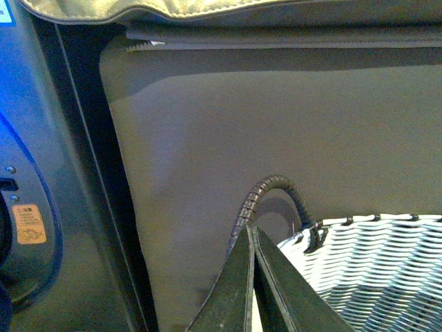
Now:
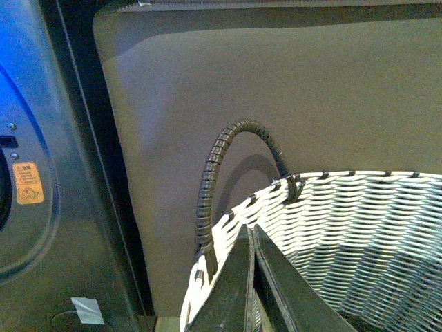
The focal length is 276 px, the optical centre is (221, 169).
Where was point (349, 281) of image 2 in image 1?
[365, 318]
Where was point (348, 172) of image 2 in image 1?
[373, 217]
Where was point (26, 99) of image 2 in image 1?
[26, 144]
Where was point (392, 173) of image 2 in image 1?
[419, 217]
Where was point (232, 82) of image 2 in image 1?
[252, 126]
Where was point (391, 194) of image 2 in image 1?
[416, 237]
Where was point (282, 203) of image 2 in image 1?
[303, 252]
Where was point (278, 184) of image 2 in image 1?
[301, 236]
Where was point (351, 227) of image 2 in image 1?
[371, 268]
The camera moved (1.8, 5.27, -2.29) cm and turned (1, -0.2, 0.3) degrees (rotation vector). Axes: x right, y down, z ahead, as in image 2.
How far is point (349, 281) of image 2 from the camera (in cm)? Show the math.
Same point in image 1: (365, 318)
Lens distortion: small
With the camera's turn undone = (365, 318) rotated by (-1, 0.2, -0.3) degrees = (368, 324)
Parallax in y = 324 − 281 = 43 px
Pixels from centre = 324 − 169 = 155 px
Depth = (focal length × move down − pixels from centre × move ahead) / parallax = (276 × 5.27 − 155 × (-2.29)) / 43 = (1454.52 − (-354.95)) / 43 = 1809.47 / 43 = 42.1 cm
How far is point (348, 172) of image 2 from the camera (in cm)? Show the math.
Same point in image 1: (373, 217)
Lens distortion: small
With the camera's turn undone = (373, 217) rotated by (-1, 0.2, -0.3) degrees = (375, 221)
Parallax in y = 221 − 172 = 49 px
Pixels from centre = 221 − 169 = 52 px
Depth = (focal length × move down − pixels from centre × move ahead) / parallax = (276 × 5.27 − 52 × (-2.29)) / 49 = (1454.52 − (-119.08)) / 49 = 1573.6 / 49 = 32.1 cm
